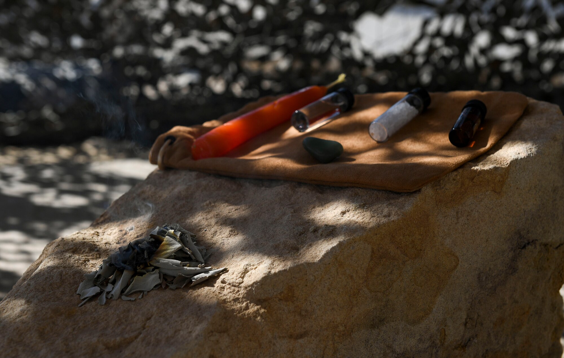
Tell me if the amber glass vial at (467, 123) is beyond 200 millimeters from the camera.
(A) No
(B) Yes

(B)

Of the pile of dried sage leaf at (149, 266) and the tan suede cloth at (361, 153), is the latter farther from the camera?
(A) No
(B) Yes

(B)

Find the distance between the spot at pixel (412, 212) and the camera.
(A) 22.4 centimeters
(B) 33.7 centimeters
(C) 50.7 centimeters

(B)

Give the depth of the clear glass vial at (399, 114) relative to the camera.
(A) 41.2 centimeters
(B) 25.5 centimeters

(A)

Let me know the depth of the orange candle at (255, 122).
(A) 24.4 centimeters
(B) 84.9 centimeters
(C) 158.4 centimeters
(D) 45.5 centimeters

(D)

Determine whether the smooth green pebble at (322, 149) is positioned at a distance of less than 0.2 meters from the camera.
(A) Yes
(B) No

(B)

